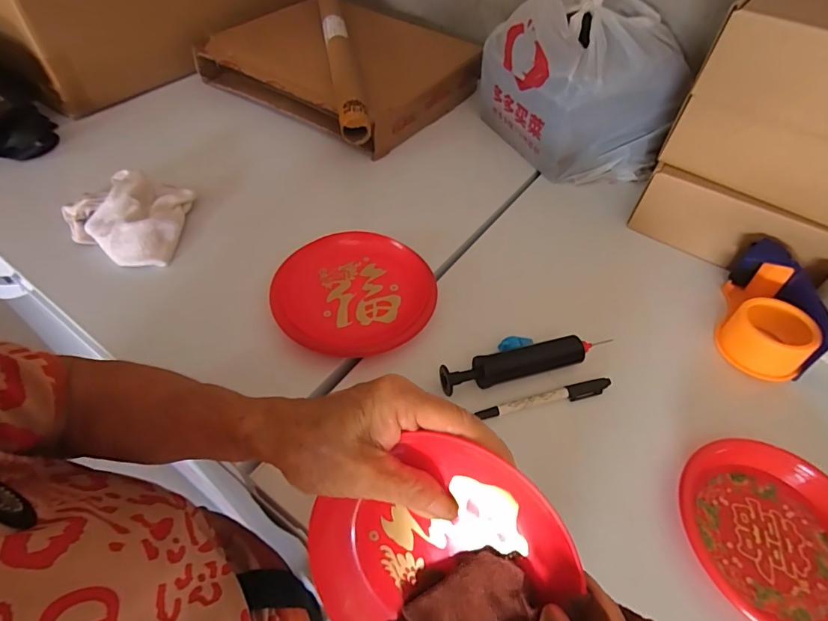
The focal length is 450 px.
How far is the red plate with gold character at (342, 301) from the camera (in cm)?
47.2
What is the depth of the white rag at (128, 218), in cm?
50.7
